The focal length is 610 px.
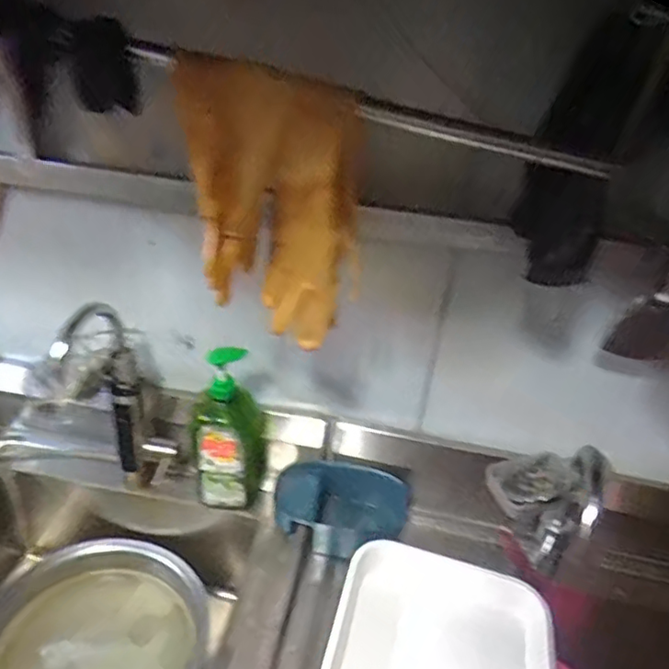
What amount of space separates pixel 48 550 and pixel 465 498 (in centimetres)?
78.2

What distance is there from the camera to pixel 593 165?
552 mm

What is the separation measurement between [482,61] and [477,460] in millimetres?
608

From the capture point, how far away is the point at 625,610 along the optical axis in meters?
1.02

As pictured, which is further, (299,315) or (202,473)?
(202,473)

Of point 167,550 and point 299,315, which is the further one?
point 167,550

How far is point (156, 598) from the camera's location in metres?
1.03

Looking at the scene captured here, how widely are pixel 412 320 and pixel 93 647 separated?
715 mm

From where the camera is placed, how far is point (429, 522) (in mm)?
999

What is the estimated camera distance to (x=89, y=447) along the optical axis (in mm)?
1054

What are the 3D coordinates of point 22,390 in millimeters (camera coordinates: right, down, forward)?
(-549, 98, 1068)

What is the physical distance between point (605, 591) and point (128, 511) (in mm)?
824

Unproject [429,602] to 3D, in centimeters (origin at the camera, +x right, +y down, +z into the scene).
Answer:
(10.0, 28.1, 63.7)

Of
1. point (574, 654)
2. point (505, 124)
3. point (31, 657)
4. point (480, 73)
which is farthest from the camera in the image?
point (574, 654)

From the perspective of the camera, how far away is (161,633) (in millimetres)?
954

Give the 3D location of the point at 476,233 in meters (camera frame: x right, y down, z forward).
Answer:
(0.177, -0.125, 0.757)

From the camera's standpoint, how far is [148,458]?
986 mm

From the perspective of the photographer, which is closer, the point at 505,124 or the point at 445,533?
the point at 505,124

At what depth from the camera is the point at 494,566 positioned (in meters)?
0.97

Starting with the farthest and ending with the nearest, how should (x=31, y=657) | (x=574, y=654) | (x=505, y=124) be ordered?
(x=574, y=654), (x=31, y=657), (x=505, y=124)

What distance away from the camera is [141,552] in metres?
1.04

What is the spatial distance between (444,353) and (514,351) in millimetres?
110

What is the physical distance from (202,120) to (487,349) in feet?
1.89
